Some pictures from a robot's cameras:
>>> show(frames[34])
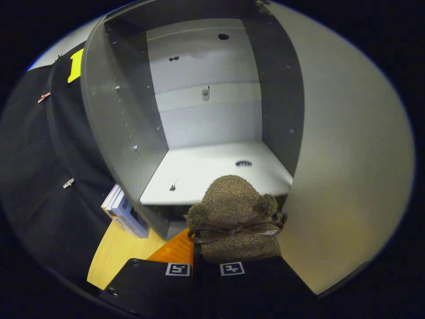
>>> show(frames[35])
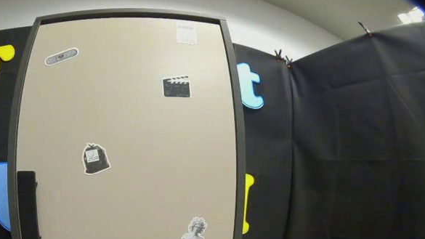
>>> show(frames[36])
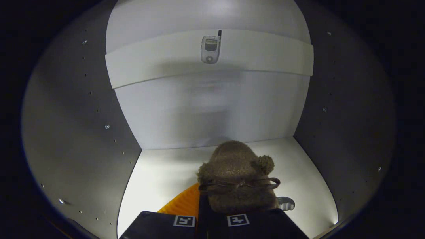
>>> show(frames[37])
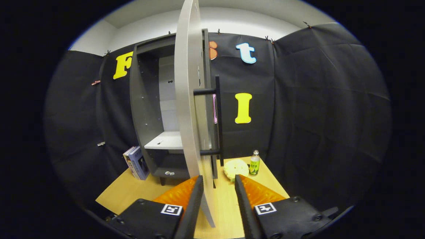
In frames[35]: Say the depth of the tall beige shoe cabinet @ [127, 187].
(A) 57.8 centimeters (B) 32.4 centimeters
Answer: (B) 32.4 centimeters
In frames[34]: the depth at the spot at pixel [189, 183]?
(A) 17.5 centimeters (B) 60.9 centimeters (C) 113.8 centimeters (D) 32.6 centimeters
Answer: (D) 32.6 centimeters
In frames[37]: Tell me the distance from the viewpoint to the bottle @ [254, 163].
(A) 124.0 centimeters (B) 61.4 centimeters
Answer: (B) 61.4 centimeters
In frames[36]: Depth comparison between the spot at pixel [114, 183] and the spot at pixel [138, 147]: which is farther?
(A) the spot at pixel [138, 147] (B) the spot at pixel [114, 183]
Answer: (A) the spot at pixel [138, 147]
